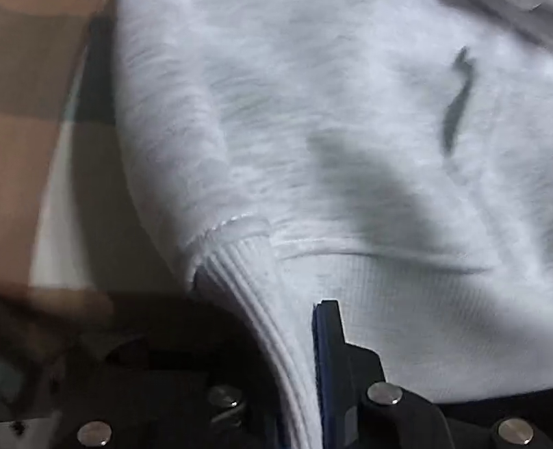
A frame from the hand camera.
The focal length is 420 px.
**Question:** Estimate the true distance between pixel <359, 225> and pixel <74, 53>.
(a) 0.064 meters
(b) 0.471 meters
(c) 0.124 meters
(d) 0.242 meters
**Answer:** (c) 0.124 meters

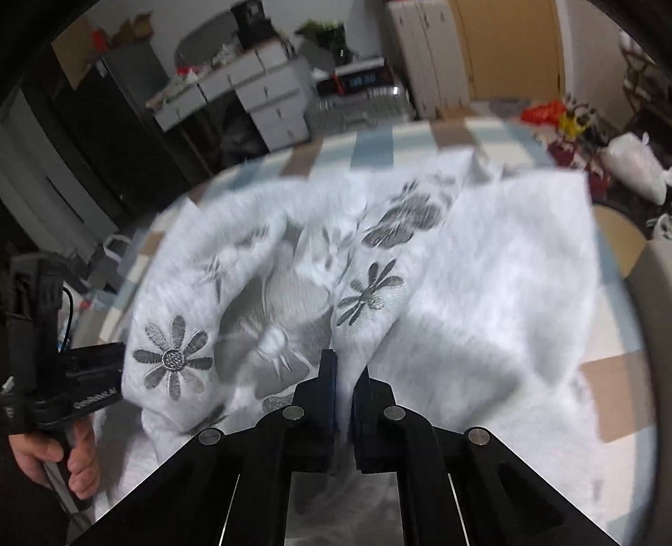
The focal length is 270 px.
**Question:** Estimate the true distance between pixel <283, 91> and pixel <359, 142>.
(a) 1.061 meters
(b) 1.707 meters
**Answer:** (a) 1.061 meters

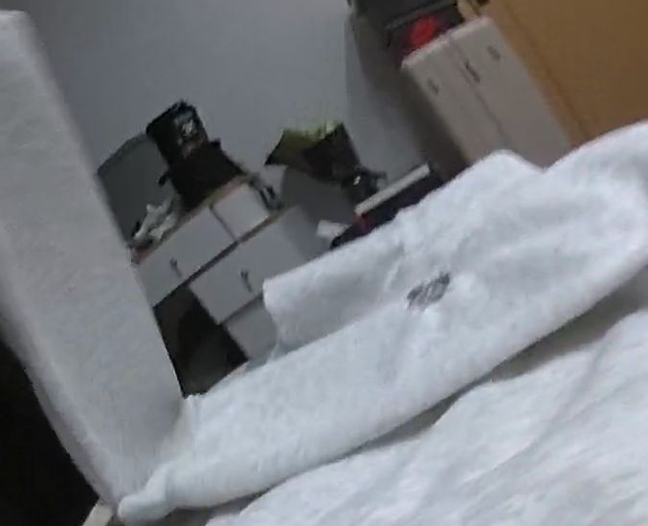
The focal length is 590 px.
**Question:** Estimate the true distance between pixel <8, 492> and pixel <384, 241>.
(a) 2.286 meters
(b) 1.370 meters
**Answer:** (a) 2.286 meters

